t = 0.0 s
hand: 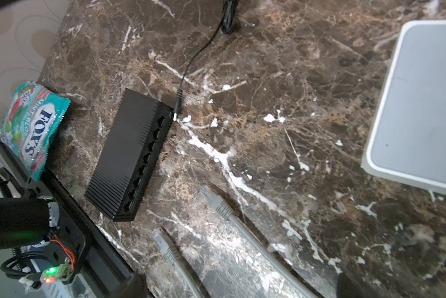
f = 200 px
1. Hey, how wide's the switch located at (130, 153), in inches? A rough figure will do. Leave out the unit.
3
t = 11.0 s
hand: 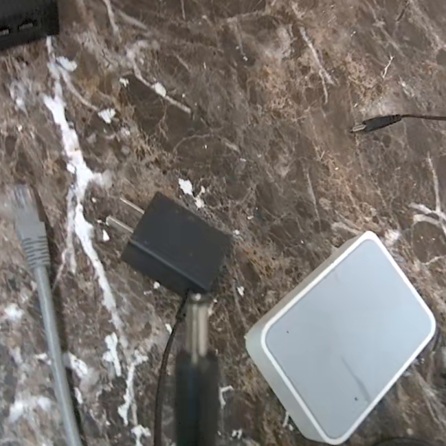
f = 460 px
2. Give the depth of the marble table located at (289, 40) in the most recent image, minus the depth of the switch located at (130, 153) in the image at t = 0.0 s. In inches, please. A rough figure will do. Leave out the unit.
4
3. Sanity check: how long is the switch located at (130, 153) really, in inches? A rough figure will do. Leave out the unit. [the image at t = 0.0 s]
5
